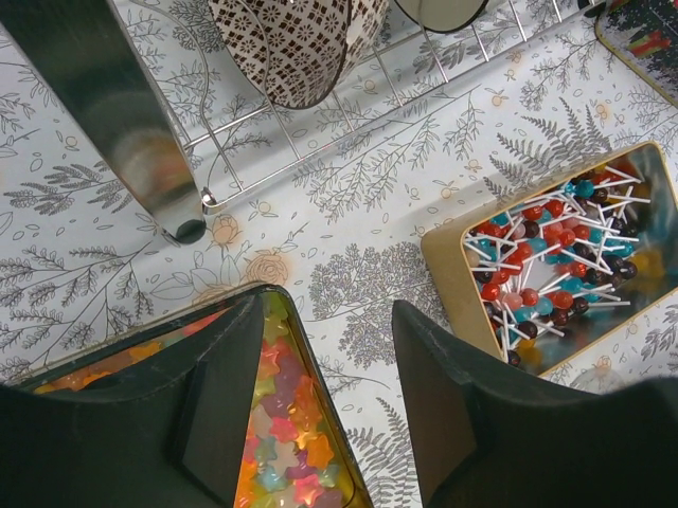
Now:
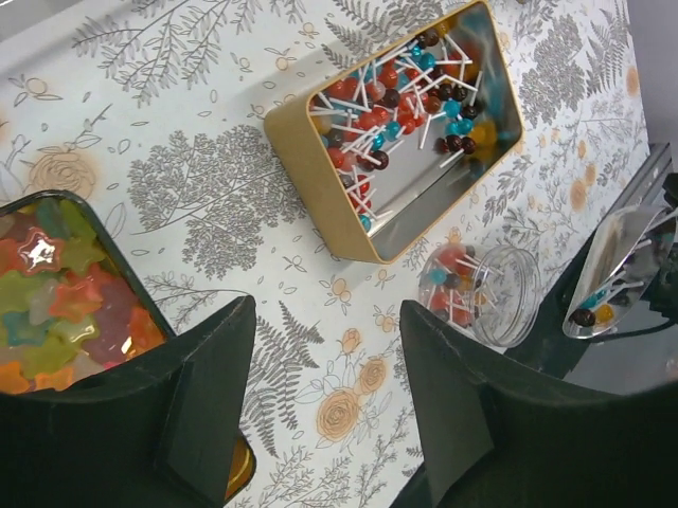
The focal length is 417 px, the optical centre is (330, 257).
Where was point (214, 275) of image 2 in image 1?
[361, 365]
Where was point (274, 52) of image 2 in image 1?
[441, 183]
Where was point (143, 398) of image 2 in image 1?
on the gripper
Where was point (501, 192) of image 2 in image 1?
[668, 325]
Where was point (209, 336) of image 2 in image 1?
on the gripper
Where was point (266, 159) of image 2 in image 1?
[420, 271]
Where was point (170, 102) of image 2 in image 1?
[351, 221]
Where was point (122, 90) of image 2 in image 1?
[319, 211]
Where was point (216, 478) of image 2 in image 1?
on the gripper
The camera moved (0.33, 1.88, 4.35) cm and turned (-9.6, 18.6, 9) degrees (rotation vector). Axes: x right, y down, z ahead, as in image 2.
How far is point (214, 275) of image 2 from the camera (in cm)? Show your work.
In image 1: (361, 365)
Lens distortion: small
With the camera's turn undone = (361, 365) rotated by (9.6, -18.6, -9) degrees = (236, 299)
Disparity in y = 299 - 275 = 24 px
Pixels from centre = 299 - 257 = 42 px
Depth = (focal length * move down - pixels from centre * move ahead) / disparity = (417 * 1.88 - 42 * 4.35) / 24 = (783.96 - 182.7) / 24 = 601.26 / 24 = 25.1 cm
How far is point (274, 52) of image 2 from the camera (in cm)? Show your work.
In image 1: (441, 183)
Lens distortion: small
With the camera's turn undone = (441, 183) rotated by (9.6, -18.6, -9) degrees = (286, 105)
Disparity in y = 105 - 52 = 53 px
Pixels from centre = 105 - 257 = -152 px
Depth = (focal length * move down - pixels from centre * move ahead) / disparity = (417 * 1.88 - (-152) * 4.35) / 53 = (783.96 - (-661.2)) / 53 = 1445.16 / 53 = 27.3 cm
